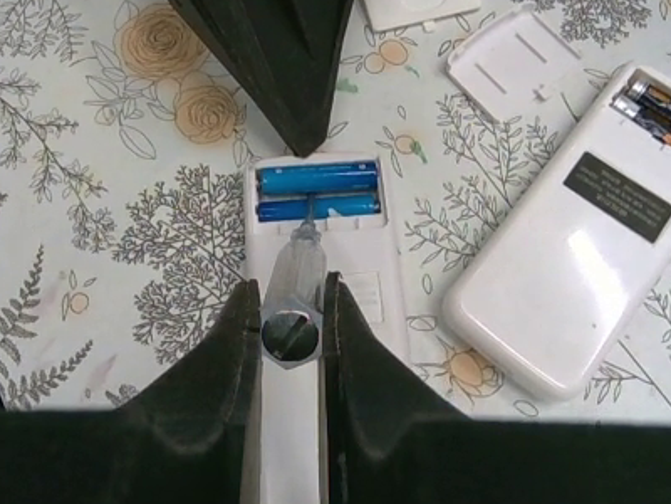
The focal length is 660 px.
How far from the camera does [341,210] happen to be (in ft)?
0.789

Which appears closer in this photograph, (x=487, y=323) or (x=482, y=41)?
(x=487, y=323)

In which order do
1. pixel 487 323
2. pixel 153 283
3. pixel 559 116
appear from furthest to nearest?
pixel 559 116 > pixel 153 283 > pixel 487 323

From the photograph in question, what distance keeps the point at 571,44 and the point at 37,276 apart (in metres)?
0.236

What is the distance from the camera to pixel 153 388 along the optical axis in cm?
8.8

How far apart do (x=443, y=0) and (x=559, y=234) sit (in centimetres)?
11.5

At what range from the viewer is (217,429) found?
7.2cm

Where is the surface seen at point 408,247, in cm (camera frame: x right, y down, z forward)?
(2.7, -0.2, 25.1)

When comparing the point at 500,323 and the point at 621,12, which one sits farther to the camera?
the point at 621,12

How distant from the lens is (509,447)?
0.034 metres

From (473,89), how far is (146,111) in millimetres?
134

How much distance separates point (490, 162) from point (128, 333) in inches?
6.04

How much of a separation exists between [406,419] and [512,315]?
0.157 metres

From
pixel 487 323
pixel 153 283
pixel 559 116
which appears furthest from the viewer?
pixel 559 116

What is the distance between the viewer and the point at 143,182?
0.257 metres

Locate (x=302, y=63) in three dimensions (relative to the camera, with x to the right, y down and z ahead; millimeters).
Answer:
(-12, -67, 230)

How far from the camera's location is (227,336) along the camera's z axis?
108mm

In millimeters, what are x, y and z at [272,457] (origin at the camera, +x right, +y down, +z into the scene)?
(-22, 70, 229)

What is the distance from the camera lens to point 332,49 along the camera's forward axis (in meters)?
0.236

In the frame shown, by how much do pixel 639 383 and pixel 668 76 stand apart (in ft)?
0.419

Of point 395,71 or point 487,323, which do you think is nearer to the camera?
point 487,323

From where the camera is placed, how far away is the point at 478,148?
0.263 meters

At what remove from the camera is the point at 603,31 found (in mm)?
280
